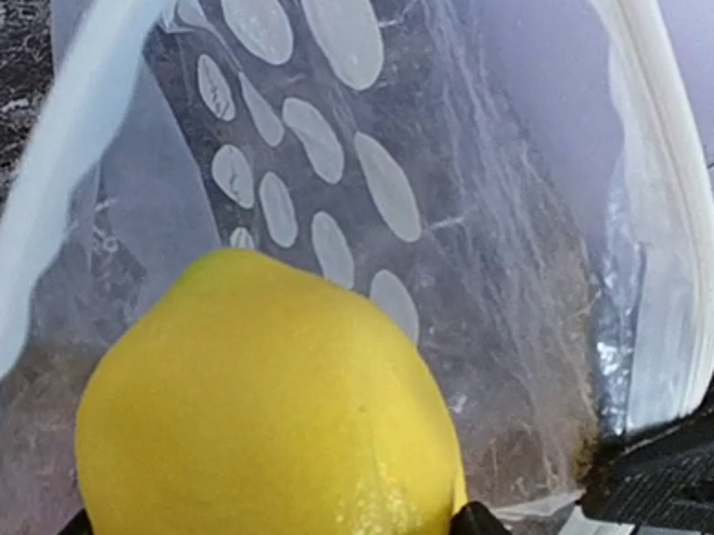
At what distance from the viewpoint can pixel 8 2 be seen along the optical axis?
0.289m

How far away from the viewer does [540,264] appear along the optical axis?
0.090 m

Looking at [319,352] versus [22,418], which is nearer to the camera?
[319,352]

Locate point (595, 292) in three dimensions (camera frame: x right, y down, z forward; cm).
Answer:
(3.3, 0.4, 8.3)

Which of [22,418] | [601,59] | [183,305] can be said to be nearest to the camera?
[601,59]

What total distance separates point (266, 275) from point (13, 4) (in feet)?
0.987

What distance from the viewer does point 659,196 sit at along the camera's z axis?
0.072 metres

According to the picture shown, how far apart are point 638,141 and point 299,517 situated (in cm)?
6.1

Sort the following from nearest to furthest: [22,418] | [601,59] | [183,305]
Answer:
[601,59]
[183,305]
[22,418]

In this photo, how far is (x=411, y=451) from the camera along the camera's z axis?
85mm

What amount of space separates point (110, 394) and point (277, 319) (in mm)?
26

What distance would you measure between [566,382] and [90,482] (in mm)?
72

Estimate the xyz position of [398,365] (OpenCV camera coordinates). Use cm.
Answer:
(0.6, 1.4, 9.1)

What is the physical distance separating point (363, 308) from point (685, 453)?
0.184ft

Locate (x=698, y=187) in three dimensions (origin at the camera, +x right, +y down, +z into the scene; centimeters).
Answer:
(4.2, -0.9, 6.9)

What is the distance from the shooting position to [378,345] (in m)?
0.091

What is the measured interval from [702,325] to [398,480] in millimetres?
46

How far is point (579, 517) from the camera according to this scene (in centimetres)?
10.5

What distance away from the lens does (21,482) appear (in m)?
0.239

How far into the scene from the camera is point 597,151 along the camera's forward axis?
0.246ft

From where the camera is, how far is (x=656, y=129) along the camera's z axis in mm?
68

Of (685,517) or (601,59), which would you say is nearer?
(601,59)

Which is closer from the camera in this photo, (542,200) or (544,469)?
(542,200)
